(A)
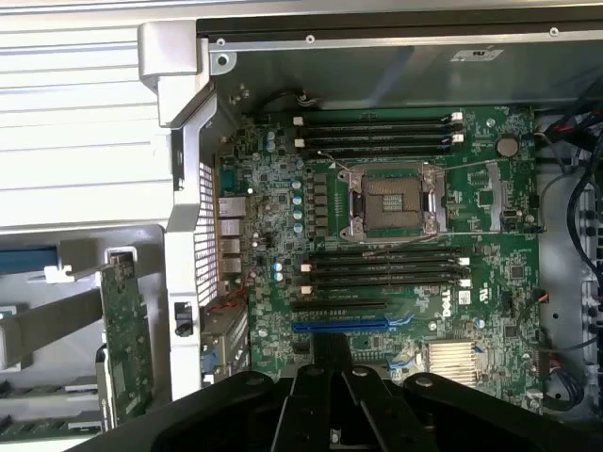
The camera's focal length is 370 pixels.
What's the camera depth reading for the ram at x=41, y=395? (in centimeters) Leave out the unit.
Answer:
37.0
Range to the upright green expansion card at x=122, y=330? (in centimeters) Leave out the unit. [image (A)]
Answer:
31.8
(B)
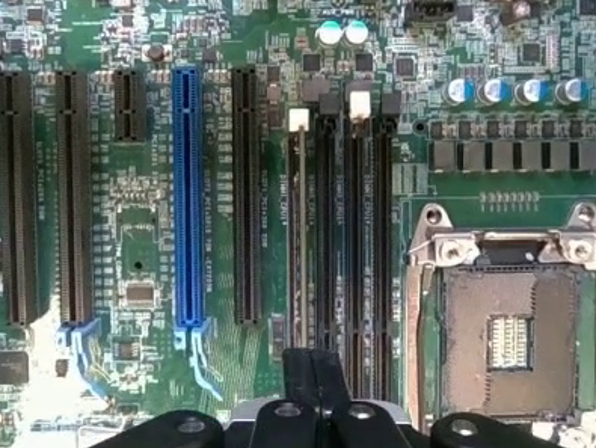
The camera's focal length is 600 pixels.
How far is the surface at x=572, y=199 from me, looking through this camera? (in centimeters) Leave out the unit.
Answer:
22.1
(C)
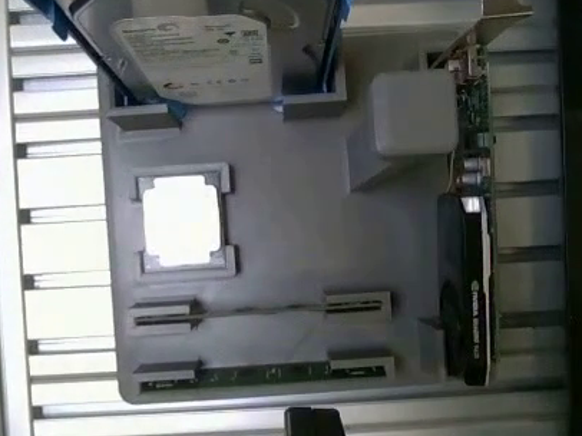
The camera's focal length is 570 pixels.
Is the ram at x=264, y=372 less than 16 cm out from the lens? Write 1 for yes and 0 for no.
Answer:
0
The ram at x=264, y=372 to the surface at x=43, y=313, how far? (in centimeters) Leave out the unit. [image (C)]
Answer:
13.9
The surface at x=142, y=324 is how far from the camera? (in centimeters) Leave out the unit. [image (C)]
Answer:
30.5
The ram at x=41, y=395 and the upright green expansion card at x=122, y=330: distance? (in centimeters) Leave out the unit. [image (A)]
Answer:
14.3
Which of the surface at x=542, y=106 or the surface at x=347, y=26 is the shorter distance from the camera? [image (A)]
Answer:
surface at x=347, y=26
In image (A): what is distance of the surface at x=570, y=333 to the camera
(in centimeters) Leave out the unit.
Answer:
36.0
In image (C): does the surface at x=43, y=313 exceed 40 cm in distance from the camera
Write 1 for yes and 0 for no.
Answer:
0
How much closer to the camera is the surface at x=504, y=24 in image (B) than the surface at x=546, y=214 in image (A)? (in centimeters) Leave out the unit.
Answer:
14.5
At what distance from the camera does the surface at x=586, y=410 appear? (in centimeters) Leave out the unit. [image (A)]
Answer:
36.2
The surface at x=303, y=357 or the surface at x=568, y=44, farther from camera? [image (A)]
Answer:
surface at x=303, y=357
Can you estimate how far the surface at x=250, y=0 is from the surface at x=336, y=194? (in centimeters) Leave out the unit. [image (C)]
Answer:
14.7
